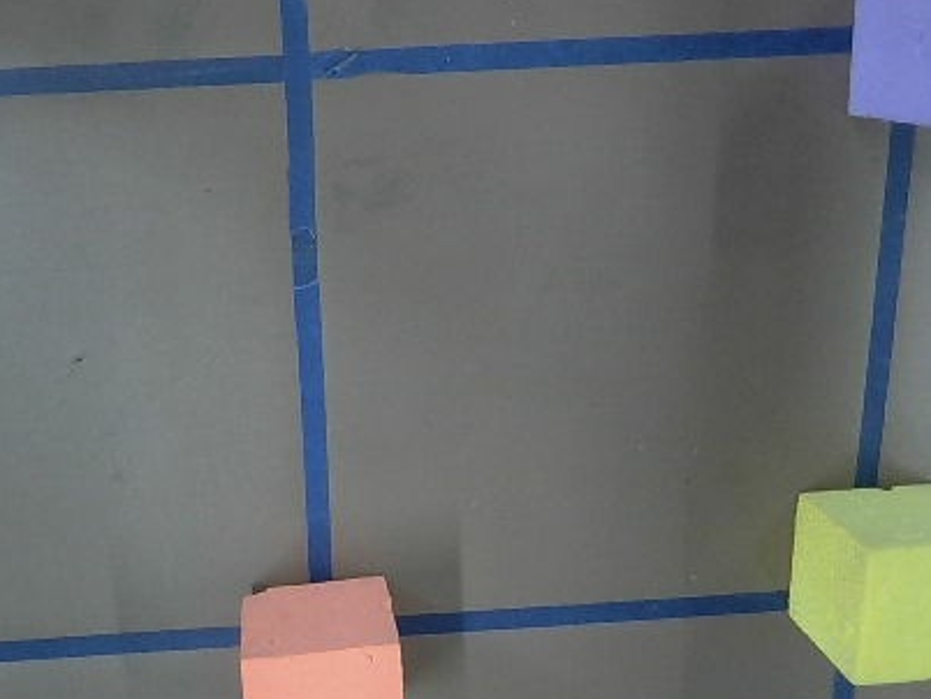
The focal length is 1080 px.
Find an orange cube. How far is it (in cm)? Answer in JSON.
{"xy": [323, 683], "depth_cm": 40.7}
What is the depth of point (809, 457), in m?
0.458
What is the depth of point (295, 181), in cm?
41.6
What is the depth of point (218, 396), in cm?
43.9
